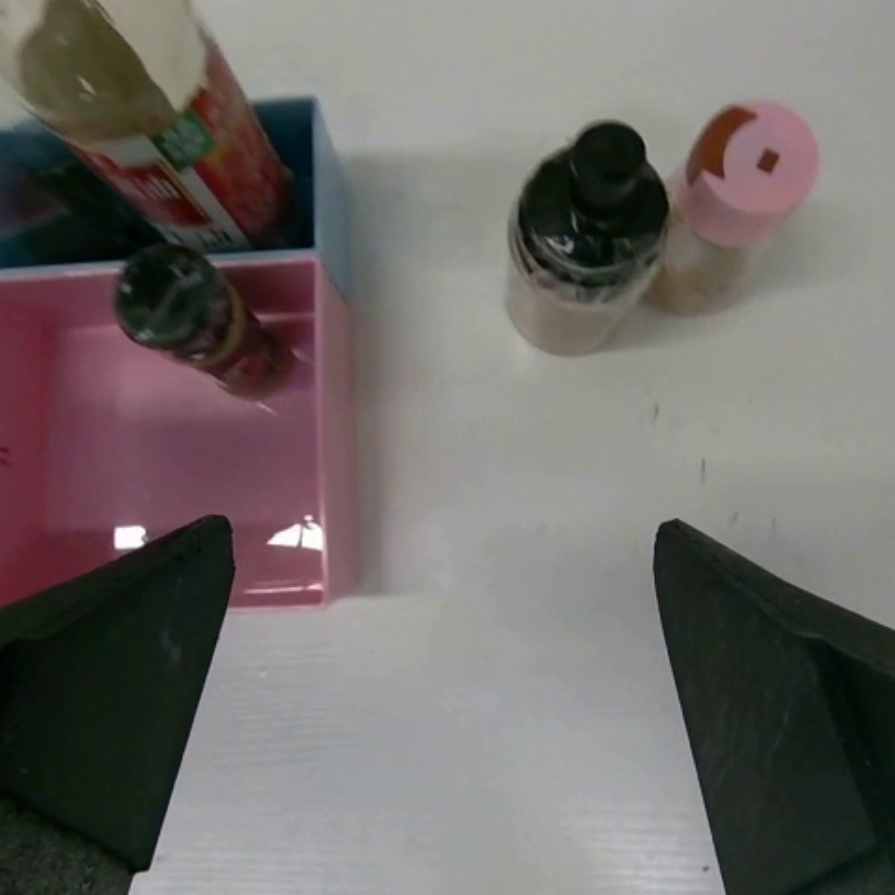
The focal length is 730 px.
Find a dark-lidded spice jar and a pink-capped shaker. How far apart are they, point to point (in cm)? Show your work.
Dark-lidded spice jar: pixel (179, 308), depth ≈ 27.1 cm
Pink-capped shaker: pixel (746, 176), depth ≈ 27.6 cm
Offset across the image ≈ 21.9 cm
Depth offset = 27.6 - 27.1 = 0.5 cm
Straight-line distance = √(offset across the image² + depth offset²) = √(21.9² + 0.5²) = 21.9 cm
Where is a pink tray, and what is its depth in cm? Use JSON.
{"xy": [81, 446], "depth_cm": 37.4}
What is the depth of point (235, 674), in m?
0.36
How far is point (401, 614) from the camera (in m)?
0.36
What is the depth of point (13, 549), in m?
0.34
